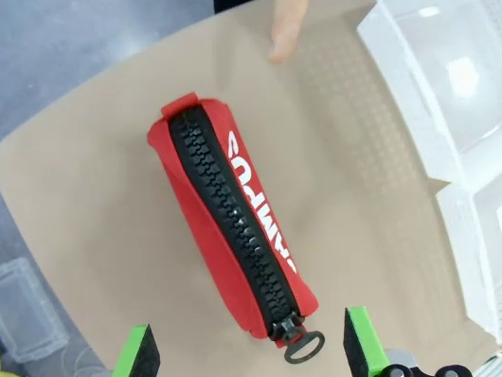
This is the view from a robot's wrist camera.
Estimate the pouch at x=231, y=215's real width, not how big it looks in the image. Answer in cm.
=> 7.3 cm
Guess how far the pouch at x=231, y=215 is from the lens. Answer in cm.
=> 22.6 cm
